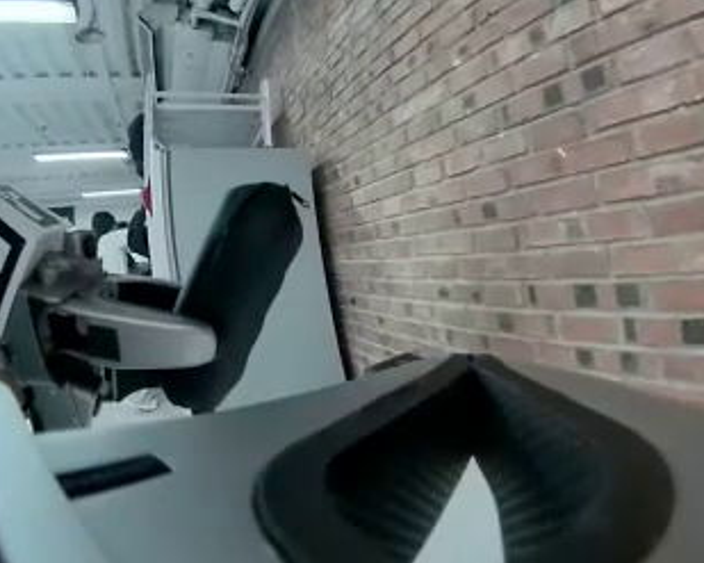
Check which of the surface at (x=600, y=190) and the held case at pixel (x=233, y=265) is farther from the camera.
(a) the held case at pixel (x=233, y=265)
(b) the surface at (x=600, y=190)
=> (b)
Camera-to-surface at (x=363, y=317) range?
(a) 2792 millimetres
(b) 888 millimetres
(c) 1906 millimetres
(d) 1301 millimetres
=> (d)
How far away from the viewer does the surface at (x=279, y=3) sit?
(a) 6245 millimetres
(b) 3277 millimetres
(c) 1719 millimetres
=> (c)
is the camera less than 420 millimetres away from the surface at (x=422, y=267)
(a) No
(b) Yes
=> (a)
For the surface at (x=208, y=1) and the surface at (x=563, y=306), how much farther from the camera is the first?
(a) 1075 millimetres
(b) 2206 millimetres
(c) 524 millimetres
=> (a)
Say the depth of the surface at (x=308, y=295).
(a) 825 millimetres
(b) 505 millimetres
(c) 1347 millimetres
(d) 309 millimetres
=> (c)
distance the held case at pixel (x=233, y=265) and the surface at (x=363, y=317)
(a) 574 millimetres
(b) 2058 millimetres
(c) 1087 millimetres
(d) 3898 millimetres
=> (c)
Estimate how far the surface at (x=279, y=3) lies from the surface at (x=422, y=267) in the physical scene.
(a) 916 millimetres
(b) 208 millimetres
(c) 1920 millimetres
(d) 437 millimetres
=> (c)
